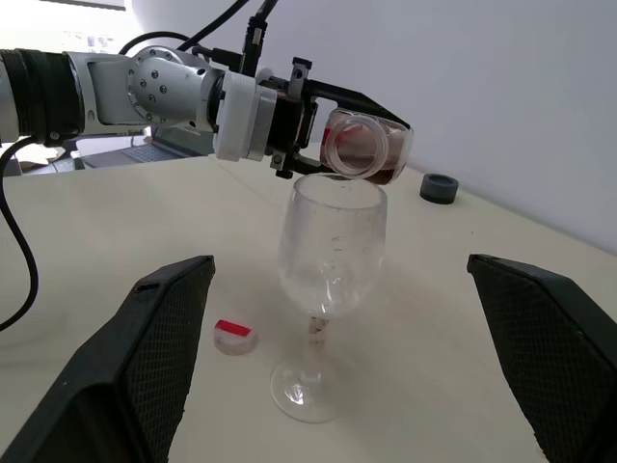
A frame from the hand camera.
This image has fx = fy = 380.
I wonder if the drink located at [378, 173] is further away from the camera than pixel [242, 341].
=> nope
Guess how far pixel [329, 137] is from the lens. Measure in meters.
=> 0.261m
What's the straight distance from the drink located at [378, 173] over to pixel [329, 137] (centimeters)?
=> 4.3cm
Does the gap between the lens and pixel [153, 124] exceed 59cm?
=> nope
